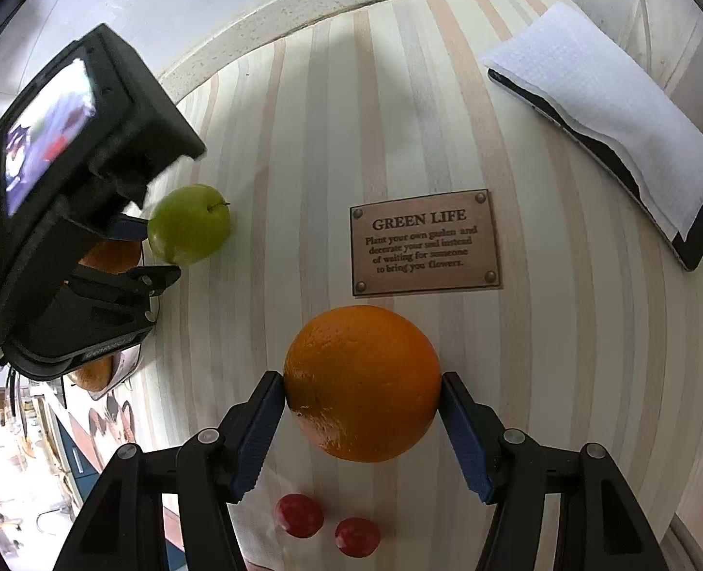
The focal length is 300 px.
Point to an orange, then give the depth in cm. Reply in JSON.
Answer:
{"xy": [362, 383], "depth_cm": 9.5}

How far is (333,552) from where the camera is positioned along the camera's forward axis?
0.463 feet

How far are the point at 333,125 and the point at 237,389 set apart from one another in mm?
180

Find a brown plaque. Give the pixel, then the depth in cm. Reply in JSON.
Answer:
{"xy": [425, 242], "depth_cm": 14.1}

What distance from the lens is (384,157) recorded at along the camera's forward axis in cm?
15.4

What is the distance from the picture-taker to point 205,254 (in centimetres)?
18.4

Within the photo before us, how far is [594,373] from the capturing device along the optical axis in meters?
0.101

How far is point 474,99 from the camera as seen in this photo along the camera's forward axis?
0.444 ft

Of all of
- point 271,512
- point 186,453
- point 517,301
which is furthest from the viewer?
point 271,512

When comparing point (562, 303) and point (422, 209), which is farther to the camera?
point (422, 209)

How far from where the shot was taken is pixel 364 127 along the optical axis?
16.1 cm

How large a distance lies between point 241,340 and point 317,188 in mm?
105

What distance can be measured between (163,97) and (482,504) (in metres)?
0.225

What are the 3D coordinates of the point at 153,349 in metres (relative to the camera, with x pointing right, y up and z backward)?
(-0.183, -0.057, -0.229)

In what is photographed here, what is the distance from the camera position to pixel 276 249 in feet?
0.578

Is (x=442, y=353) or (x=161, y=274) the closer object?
(x=442, y=353)

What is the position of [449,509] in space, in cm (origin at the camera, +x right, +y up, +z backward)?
(5.1, -11.7, -11.9)

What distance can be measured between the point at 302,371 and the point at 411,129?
13.6cm

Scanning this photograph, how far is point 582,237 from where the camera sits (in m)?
0.109
